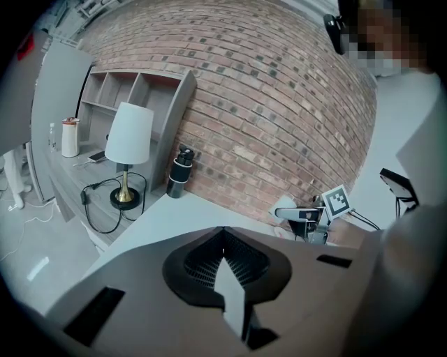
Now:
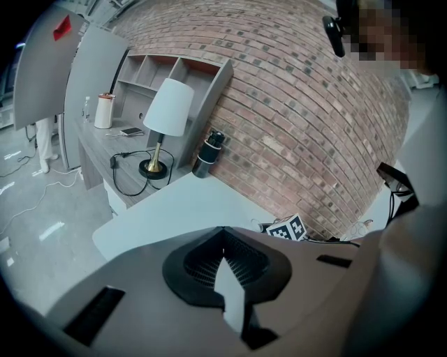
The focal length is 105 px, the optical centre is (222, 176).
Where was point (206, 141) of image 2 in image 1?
[175, 160]
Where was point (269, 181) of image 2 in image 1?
[247, 189]
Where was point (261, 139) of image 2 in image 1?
[232, 150]
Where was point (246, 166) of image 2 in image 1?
[221, 179]
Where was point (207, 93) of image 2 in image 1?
[170, 110]
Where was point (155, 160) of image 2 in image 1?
[124, 190]
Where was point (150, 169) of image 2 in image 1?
[121, 199]
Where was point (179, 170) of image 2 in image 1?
[152, 193]
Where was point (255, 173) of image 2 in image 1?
[232, 184]
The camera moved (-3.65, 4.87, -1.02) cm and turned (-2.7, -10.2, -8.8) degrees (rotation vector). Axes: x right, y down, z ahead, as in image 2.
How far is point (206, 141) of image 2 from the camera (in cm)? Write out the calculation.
Same point in image 1: (175, 160)
Lens distortion: small
Corrected for the turn = (175, 160) rotated by (2.7, 10.2, 8.8) degrees = (199, 151)
Shift in y = 151 − 141 = 10 px
Pixels from centre = 151 − 176 = -25 px
Depth = (focal length × move down − pixels from centre × move ahead) ÷ shift = (105 × 4.87 − (-25) × (-1.02)) ÷ 10 = (511.35 − 25.5) ÷ 10 = 485.85 ÷ 10 = 48.6 cm
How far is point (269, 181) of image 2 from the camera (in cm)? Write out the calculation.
Same point in image 1: (247, 189)
Lens distortion: small
Corrected for the turn = (247, 189) rotated by (2.7, 10.2, 8.8) degrees = (265, 190)
Shift in y = 190 − 181 = 9 px, too small to triangulate
Depth by eye ≈ 57.5 cm
